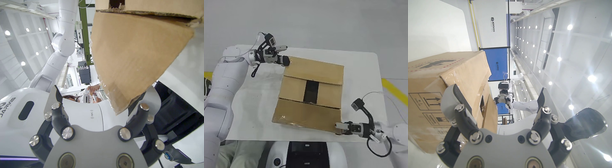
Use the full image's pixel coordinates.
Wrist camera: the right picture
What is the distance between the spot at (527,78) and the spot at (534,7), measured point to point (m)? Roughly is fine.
5.1 m
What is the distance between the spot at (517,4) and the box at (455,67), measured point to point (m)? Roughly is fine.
6.4 m
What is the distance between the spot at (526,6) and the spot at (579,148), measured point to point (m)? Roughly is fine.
8.5 m
